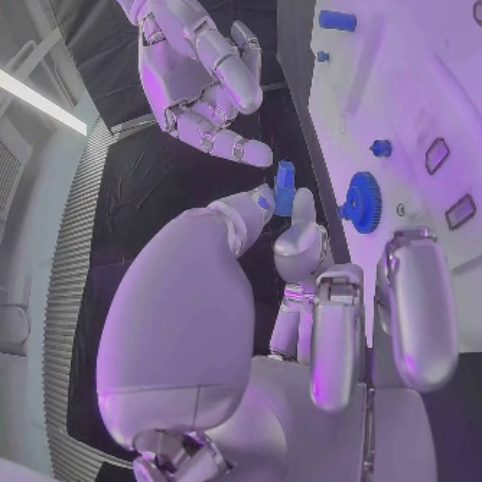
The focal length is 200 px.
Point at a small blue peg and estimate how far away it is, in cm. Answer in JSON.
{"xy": [381, 149], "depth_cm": 15.7}
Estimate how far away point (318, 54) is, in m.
0.22
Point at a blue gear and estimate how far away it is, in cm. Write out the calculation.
Position in the image: (362, 202)
Edges: (354, 227), (374, 178)
Size in pixels = sqrt((374 - 354)^2 + (227 - 178)^2) = 53 px
True size: about 5.1 cm
Distance = focal length * true size / size in pixels = 200 * 5.1 / 53 = 19.2 cm
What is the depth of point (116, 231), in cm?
91.4
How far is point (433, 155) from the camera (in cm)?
10.4
